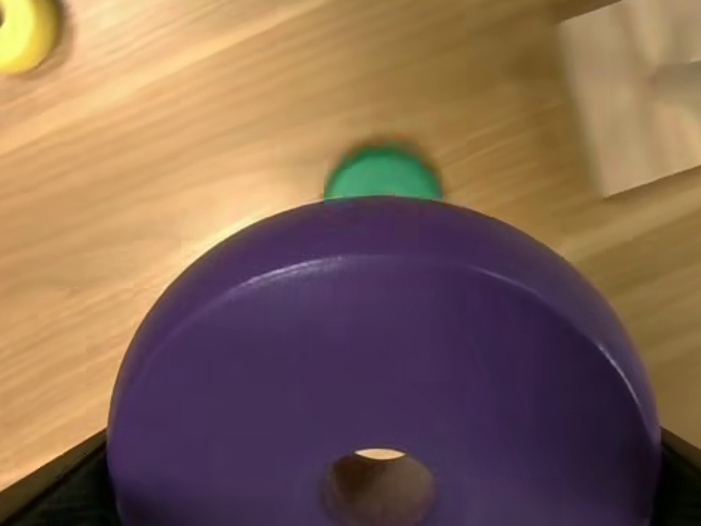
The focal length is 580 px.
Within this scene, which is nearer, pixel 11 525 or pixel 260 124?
pixel 11 525

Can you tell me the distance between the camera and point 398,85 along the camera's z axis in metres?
0.282

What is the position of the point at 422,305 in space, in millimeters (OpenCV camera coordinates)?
(8, 5, 68)

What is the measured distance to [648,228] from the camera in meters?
0.296

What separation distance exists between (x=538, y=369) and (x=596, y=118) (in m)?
0.230

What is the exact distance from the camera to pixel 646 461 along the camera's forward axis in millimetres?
75

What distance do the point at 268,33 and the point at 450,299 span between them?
24.4 cm

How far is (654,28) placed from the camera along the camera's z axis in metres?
0.255

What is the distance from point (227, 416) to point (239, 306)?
16mm

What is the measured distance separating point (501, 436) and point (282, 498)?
0.101 feet

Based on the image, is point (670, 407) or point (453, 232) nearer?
point (453, 232)

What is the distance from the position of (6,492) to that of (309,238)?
0.047 m

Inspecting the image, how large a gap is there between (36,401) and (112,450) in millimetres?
289

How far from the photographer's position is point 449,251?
68 millimetres

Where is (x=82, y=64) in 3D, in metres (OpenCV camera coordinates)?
(-0.128, -0.095, 0.283)

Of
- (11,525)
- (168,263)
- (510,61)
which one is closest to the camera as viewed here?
(11,525)

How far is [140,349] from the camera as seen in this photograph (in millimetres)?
76

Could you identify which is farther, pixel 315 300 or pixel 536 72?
pixel 536 72

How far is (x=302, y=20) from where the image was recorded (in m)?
0.276

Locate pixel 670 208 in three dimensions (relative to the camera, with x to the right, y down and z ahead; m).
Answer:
(0.167, -0.028, 0.294)

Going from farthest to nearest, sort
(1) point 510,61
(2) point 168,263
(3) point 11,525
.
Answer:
1. (2) point 168,263
2. (1) point 510,61
3. (3) point 11,525

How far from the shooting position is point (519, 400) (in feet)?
0.235

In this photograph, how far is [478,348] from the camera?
0.070 m
